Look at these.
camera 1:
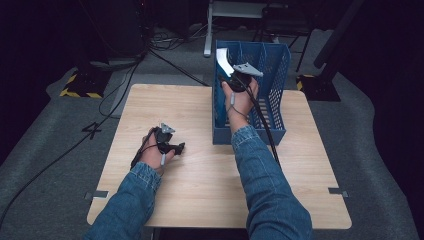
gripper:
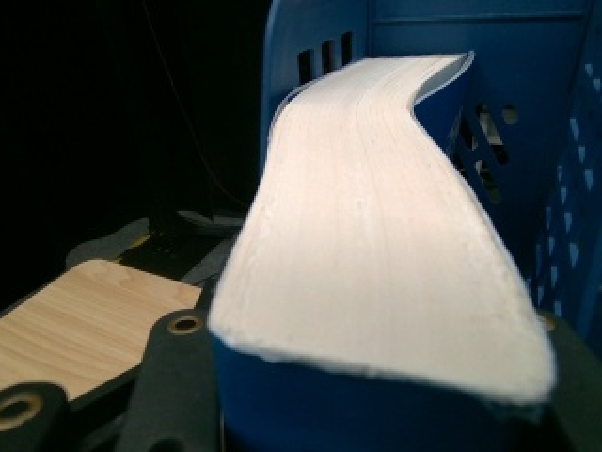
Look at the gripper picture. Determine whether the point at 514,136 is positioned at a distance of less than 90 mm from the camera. no
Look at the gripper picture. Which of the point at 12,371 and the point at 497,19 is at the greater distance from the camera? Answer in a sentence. My answer is the point at 12,371.
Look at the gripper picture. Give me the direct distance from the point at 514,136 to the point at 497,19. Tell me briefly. Somewhere around 50 mm.
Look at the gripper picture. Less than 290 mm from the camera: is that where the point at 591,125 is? yes
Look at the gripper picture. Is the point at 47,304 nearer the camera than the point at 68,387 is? no
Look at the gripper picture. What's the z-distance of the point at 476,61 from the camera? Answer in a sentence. I'd estimate 178 mm.
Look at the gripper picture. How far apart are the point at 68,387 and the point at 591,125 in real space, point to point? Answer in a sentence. It comes to 402 mm.
